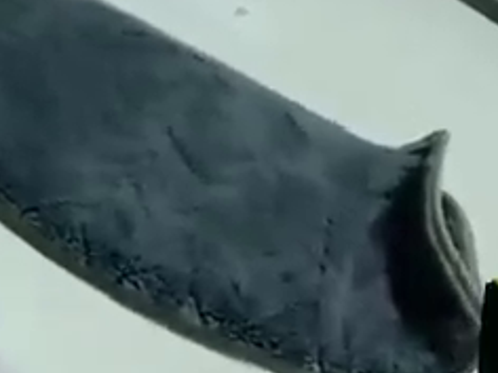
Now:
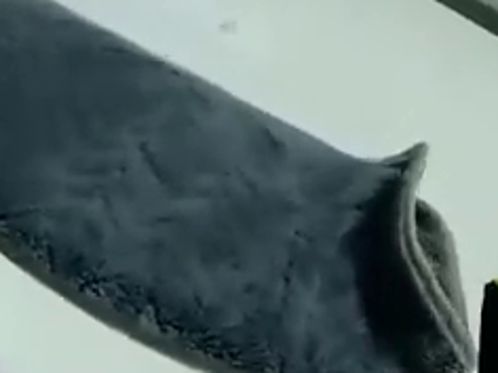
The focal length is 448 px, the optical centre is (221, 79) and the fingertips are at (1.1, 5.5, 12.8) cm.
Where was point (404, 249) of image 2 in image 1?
[432, 236]
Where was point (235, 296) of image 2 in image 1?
[273, 285]
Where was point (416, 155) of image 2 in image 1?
[438, 142]
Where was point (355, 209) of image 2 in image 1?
[383, 197]
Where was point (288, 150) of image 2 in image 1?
[311, 137]
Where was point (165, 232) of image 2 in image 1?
[200, 222]
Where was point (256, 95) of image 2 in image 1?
[274, 81]
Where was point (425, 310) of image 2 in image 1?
[455, 296]
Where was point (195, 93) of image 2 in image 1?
[219, 79]
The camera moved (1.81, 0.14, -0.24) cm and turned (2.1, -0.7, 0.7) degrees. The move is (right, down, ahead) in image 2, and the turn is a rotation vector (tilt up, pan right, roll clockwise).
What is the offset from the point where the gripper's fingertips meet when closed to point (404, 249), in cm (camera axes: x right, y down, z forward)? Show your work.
Match in image 1: (432, 236)
Lens distortion: too large to triangulate
Estimated depth ~ 17.7 cm
Right of the camera ~ 8.1 cm
Down from the camera ~ 7.6 cm
Offset = (right, down, depth) - fingertips = (8.1, 7.6, 17.7) - (1.1, 5.5, 12.8) = (7.0, 2.1, 4.9) cm
Between the fingers? no
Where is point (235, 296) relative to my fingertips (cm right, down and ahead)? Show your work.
Match in image 1: (273, 285)
Lens distortion: large, but it has little effect on this depth
Without the rotation = (273, 285) rotated by (-2.1, 0.7, -0.7) degrees = (282, 305)
Parallax in x = 282 - 235 = 47 px
Pixels from centre = 282 - 221 = 61 px
Depth = (focal length * move right - pixels from centre * move ahead) / parallax = (448 * 1.81 - 61 * (-0.24)) / 47 = (810.88 - (-14.64)) / 47 = 825.52 / 47 = 17.6 cm
Right of the camera ~ 0.6 cm
Down from the camera ~ 9.3 cm
Offset = (right, down, depth) - fingertips = (0.6, 9.3, 17.6) - (1.1, 5.5, 12.8) = (-0.5, 3.8, 4.8) cm
Between the fingers? no
